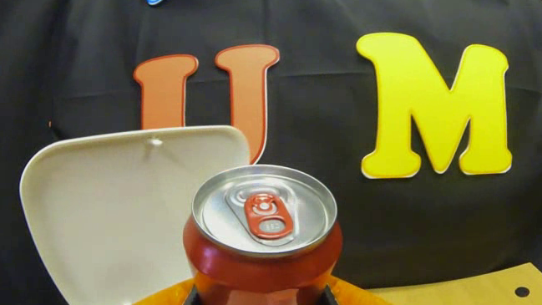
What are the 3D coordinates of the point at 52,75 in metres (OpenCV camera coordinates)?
(-0.576, -0.248, 0.506)

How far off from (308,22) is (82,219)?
493 millimetres

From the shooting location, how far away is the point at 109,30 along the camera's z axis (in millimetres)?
513

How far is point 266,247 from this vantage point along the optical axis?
0.08 meters

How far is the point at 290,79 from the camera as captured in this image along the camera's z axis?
1.513 ft

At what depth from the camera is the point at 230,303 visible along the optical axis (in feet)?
0.29

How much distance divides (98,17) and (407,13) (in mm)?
725

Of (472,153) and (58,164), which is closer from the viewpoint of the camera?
(58,164)

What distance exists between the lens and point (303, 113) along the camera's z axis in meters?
0.46

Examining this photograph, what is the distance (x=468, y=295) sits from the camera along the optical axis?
1.419 ft

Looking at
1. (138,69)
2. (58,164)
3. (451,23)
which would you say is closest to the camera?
(58,164)

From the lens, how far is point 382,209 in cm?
45.8

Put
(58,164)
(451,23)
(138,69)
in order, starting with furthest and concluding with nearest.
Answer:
(138,69), (451,23), (58,164)

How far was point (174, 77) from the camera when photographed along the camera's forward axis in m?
0.50

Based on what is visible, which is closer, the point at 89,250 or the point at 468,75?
the point at 89,250

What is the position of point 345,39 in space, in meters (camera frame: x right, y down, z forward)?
(0.135, -0.235, 0.436)

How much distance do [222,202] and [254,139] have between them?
0.39 m

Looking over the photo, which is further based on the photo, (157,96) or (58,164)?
(157,96)

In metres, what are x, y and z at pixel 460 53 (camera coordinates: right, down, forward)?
(0.370, -0.230, 0.394)

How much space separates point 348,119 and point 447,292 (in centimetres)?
53.7

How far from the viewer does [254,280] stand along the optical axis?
0.262ft

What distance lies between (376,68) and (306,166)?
0.24m

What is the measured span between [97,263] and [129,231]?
4.1 cm
